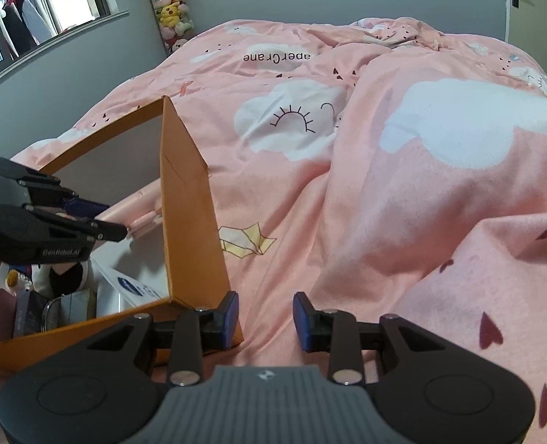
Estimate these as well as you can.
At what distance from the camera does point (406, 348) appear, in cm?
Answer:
Around 6.4 centimetres.
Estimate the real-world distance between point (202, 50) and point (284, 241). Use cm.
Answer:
Just about 88.3 centimetres.
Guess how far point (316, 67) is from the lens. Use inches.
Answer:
Roughly 19.0 inches from the viewpoint.
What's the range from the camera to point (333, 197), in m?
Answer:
It's roughly 0.243 metres from the lens.
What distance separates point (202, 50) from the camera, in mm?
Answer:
Its depth is about 814 millimetres.
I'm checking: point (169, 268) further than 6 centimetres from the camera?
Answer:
Yep.
